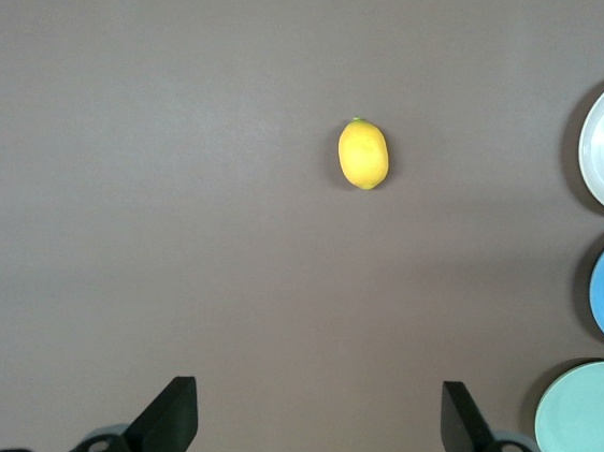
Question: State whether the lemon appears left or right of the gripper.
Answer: Right

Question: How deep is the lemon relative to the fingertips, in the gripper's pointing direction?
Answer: 36.2 cm

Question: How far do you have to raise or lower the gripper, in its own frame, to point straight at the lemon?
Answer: Up 14.3 cm

